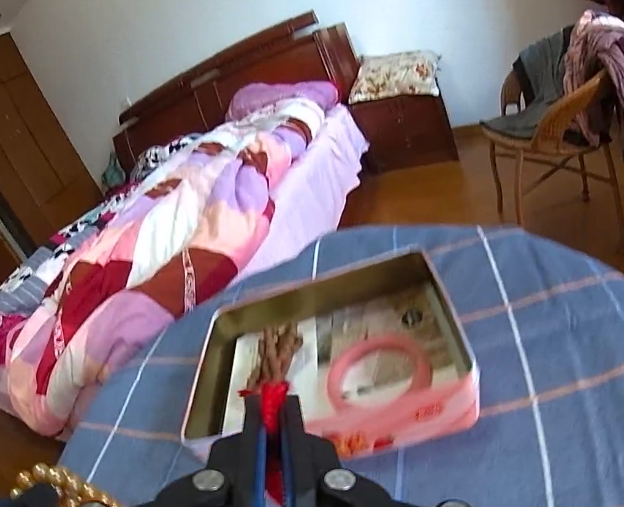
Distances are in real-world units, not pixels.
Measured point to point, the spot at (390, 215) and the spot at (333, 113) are 0.62 m apart.
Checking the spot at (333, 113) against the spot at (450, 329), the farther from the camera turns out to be the spot at (333, 113).
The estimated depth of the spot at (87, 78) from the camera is 2.64 m.
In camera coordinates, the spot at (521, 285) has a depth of 0.28 m.
